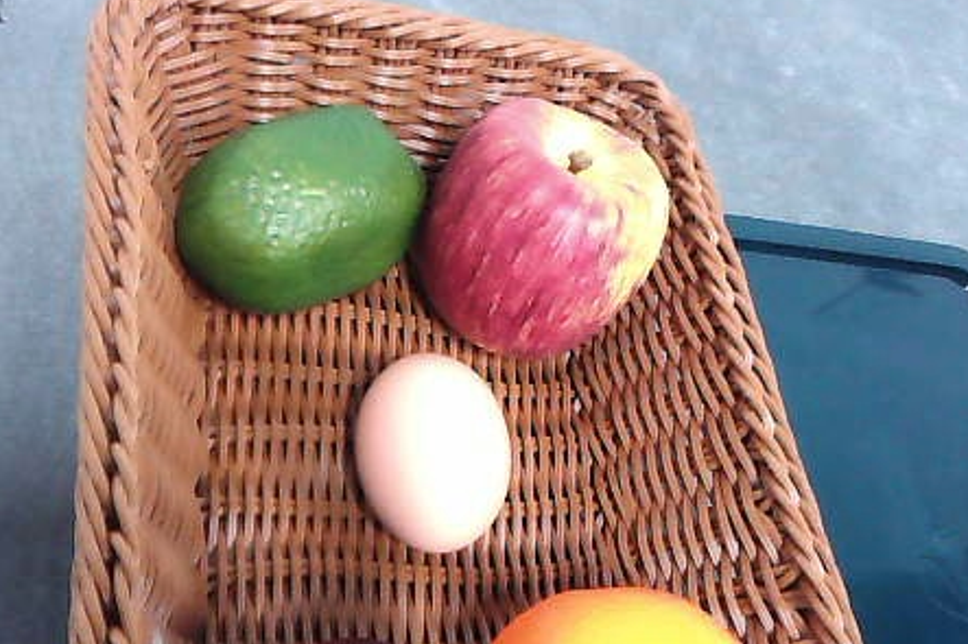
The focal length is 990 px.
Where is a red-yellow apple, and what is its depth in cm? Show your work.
Position in the image: (540, 236)
Opposite edges: (477, 344), (601, 123)
Size in pixels = sqrt((601 - 477)^2 + (344 - 123)^2) = 253 px
Real size: about 7.6 cm
Distance = focal length * real size / size in pixels = 990 * 7.6 / 253 = 29.7 cm
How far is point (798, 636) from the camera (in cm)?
26.5
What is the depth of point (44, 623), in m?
0.27
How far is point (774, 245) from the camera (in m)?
0.41
